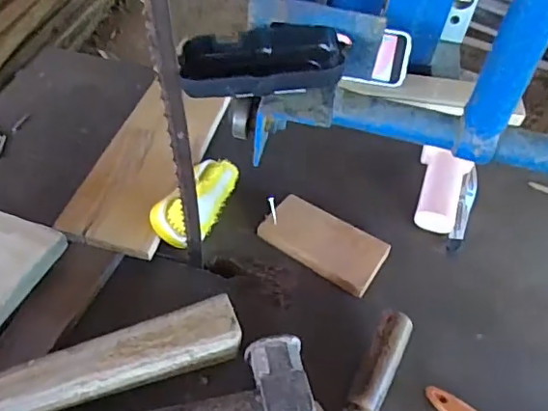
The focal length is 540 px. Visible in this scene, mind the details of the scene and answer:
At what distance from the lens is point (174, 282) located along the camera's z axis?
1.821 ft

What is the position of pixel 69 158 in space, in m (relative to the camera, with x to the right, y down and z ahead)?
(-0.260, -0.060, 0.683)

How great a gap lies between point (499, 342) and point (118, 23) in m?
2.115

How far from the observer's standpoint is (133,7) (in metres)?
2.287

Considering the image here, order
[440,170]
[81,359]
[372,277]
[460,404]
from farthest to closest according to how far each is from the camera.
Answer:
[440,170]
[372,277]
[460,404]
[81,359]

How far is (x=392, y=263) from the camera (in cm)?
59.8

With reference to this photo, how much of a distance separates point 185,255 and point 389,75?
430 mm

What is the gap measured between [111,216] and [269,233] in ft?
0.560

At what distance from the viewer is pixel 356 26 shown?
0.375m

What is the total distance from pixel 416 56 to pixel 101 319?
0.624m

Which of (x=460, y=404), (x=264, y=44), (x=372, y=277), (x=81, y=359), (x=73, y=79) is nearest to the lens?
(x=264, y=44)

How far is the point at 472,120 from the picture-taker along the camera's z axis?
375 mm

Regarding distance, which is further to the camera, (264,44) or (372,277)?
(372,277)

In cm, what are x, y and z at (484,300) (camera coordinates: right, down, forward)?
(22.8, 10.3, 58.1)

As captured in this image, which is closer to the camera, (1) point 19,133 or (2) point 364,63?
(2) point 364,63

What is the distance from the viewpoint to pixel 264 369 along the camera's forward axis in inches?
17.86

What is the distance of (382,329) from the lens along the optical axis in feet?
1.650

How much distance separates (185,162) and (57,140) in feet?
1.082

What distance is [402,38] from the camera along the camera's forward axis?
78.4 centimetres

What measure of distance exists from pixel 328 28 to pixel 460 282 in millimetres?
344

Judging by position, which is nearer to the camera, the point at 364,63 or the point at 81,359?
the point at 364,63

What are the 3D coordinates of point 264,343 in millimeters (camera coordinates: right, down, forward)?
(-8, 121, 468)

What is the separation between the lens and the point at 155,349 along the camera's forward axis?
0.452 meters
